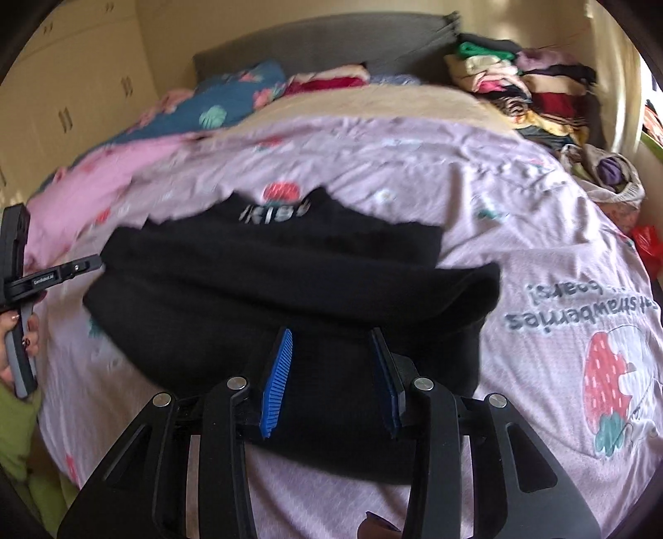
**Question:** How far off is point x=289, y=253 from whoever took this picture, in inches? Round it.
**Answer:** 8

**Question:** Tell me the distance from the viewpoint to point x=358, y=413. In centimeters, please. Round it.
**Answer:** 13

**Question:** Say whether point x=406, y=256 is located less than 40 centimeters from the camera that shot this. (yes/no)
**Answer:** Yes

